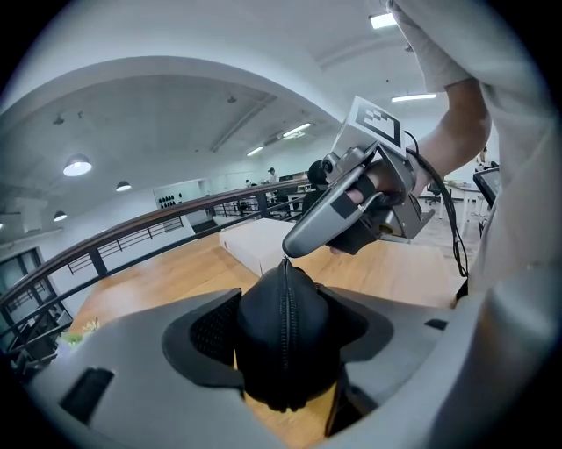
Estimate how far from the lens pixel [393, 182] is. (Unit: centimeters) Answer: 10.5
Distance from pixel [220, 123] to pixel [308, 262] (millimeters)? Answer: 4218
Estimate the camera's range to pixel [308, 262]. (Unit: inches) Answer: 13.7
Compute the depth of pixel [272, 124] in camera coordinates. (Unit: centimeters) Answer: 351.8
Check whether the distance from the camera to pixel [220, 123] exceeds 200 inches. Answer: no
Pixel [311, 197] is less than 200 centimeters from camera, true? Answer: yes
